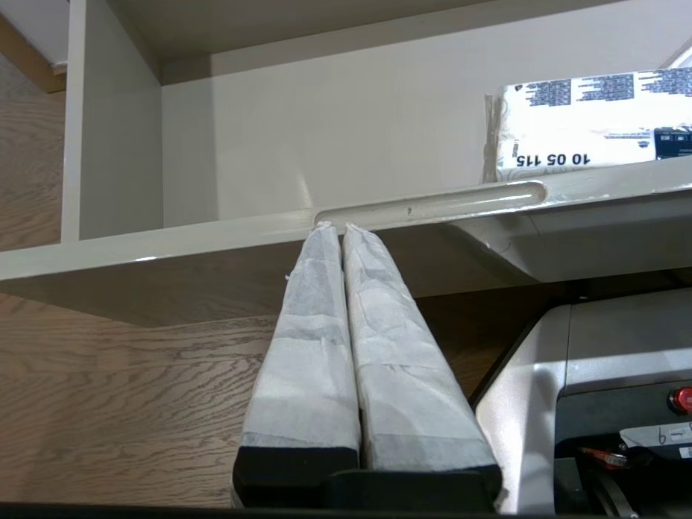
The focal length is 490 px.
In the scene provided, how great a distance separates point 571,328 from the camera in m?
0.603

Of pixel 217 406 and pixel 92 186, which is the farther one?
pixel 217 406

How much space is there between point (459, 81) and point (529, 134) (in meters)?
0.106

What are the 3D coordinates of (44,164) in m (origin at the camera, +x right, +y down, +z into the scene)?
(-0.667, -0.211, 1.014)

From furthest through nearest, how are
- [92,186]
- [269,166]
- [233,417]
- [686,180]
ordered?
[233,417]
[269,166]
[92,186]
[686,180]

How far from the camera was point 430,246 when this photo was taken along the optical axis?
1.023ft

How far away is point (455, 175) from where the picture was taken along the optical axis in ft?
1.654

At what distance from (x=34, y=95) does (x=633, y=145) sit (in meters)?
1.188

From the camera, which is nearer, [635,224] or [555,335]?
[635,224]

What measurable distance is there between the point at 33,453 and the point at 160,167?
0.696 m

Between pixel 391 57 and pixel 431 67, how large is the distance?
0.150 ft

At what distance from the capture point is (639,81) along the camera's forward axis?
1.488ft

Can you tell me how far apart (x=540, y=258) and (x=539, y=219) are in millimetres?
83

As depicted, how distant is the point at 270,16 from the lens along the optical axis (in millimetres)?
526

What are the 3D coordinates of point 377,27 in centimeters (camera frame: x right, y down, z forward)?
(3.4, -26.2, 55.7)

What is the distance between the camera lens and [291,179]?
1.704ft

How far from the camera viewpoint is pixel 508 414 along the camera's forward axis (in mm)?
585

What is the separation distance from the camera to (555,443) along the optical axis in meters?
0.575

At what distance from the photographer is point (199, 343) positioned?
889mm

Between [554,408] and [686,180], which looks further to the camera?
[554,408]

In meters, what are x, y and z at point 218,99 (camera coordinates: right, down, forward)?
(-0.148, -0.185, 0.552)

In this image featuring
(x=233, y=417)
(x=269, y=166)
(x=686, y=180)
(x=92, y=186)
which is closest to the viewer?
(x=686, y=180)

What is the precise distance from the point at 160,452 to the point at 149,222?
54.1cm
